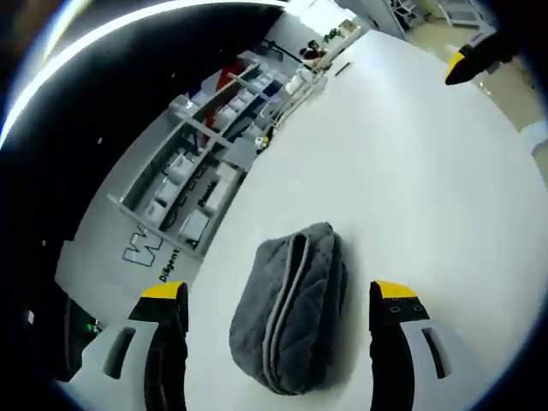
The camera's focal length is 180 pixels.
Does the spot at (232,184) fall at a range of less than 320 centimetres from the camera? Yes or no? yes
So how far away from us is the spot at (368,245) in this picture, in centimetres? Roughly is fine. 18 centimetres
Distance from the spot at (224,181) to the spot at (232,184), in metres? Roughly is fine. 0.15 metres
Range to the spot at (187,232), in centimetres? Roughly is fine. 208 centimetres
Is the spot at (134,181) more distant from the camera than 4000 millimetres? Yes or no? no
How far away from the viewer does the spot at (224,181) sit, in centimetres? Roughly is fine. 252 centimetres
